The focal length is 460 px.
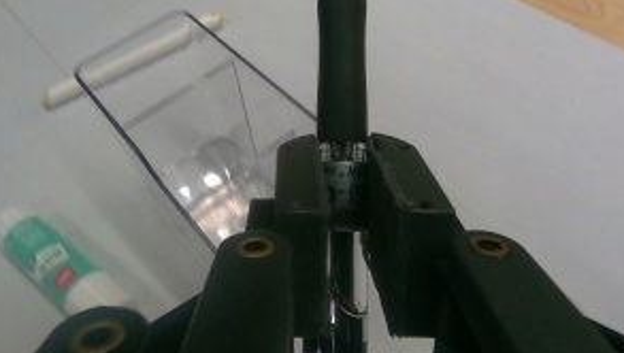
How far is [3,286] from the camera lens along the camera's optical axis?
0.26 metres

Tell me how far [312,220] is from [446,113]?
25.5 centimetres

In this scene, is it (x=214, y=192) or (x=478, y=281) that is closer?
(x=478, y=281)

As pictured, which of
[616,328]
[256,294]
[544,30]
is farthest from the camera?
[544,30]

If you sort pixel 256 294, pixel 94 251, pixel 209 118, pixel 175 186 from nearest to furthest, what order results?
pixel 256 294, pixel 94 251, pixel 175 186, pixel 209 118

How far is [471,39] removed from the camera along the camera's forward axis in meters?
0.34

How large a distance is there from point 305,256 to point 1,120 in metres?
0.34

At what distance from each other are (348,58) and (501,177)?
8.50 inches

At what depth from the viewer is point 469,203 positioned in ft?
0.90

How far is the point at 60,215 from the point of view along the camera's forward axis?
280 millimetres

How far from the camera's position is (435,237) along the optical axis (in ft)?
0.24

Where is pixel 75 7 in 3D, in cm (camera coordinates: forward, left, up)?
(39.1, 20.7, 14.8)

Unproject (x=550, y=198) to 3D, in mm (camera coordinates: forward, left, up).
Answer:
(272, -138, -13)

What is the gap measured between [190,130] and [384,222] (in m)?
0.25

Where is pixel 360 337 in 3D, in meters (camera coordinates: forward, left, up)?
(0.093, -0.010, -0.031)

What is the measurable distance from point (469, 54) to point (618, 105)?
102mm

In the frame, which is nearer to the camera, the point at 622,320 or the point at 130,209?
the point at 622,320

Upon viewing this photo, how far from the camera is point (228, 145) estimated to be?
303 mm

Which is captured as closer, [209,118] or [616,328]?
[616,328]

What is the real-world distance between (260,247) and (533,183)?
0.818ft

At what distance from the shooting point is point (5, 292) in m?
0.26

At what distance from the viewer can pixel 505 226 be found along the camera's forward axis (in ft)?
0.87

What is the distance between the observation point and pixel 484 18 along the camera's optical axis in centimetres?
35.7
